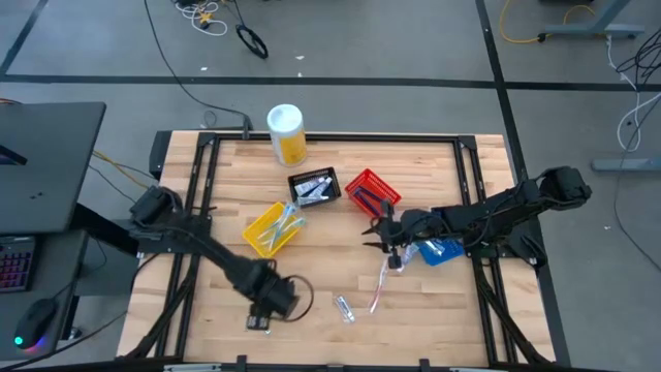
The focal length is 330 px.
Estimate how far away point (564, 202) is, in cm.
68.0
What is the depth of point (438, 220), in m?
0.802
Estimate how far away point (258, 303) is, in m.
0.714
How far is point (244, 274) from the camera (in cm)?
67.9
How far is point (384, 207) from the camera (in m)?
0.891
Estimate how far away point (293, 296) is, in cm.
74.0
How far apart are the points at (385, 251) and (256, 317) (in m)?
0.369
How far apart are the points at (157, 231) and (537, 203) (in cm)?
78.9
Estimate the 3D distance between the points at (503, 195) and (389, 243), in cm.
27.8
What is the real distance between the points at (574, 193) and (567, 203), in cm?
2.4
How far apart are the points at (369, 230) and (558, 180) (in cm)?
45.9
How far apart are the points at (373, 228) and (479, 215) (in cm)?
27.9
